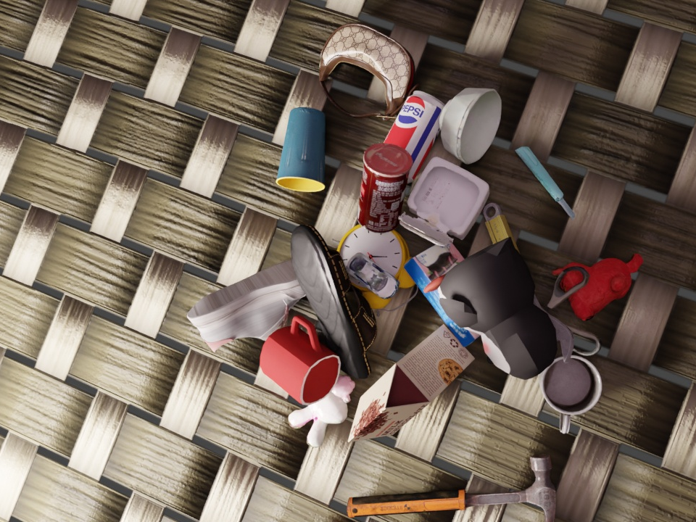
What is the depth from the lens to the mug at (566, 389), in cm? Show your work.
Opposite edges: (549, 406), (592, 363)
True size across the view ~ 8.9 cm
Size in the image = sqrt((592 - 549)**2 + (406 - 363)**2) = 61 px
Focal length ~ 670 px
Depth = focal length * true size / size in the image = 670 * 8.9 / 61 = 97.8 cm
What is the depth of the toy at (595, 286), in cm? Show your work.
Opposite edges: (552, 273), (642, 261)
True size across the view ~ 13.5 cm
Size in the image = sqrt((642 - 552)**2 + (273 - 261)**2) = 91 px
Depth = focal length * true size / size in the image = 670 * 13.5 / 91 = 99.4 cm
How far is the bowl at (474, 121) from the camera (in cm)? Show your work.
Opposite edges: (470, 88), (470, 164)
True size across the view ~ 11.8 cm
Size in the image = 164 - 88 = 76 px
Depth = focal length * true size / size in the image = 670 * 11.8 / 76 = 104.0 cm
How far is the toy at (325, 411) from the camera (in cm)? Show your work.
Opposite edges: (294, 428), (347, 375)
True size across the view ~ 11.8 cm
Size in the image = sqrt((347 - 294)**2 + (428 - 375)**2) = 75 px
Depth = focal length * true size / size in the image = 670 * 11.8 / 75 = 105.4 cm
